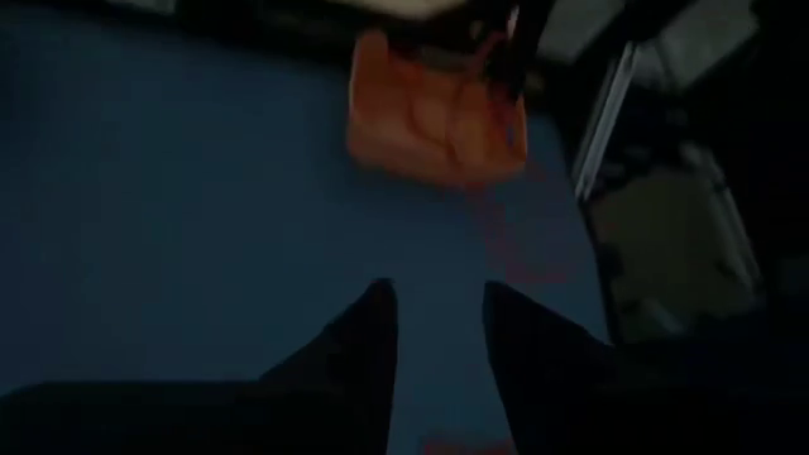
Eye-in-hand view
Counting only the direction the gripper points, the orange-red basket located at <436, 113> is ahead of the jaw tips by 318 mm.
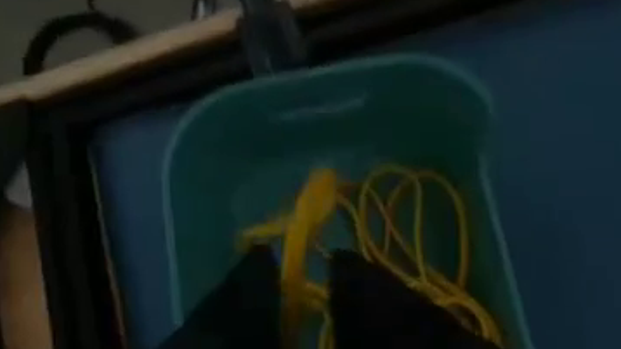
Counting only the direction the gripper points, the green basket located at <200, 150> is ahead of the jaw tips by 101 mm.
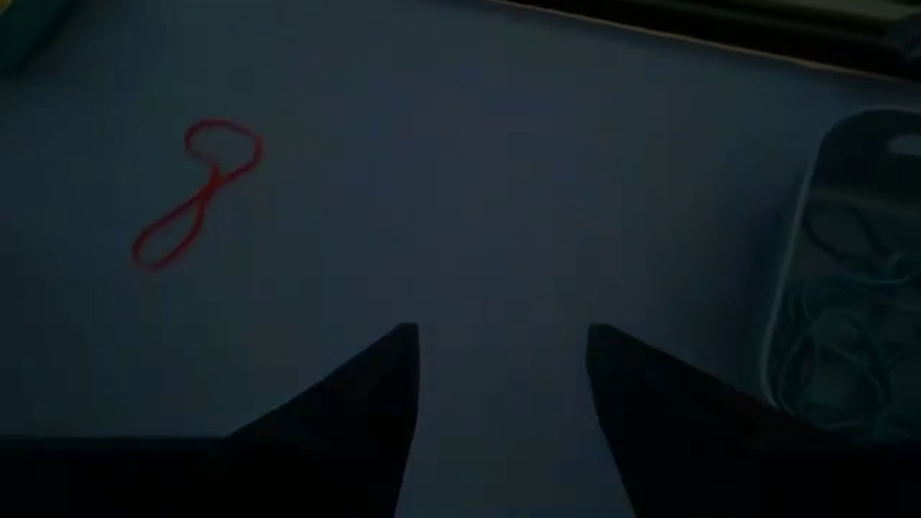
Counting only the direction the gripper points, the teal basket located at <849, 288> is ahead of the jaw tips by 122 mm.
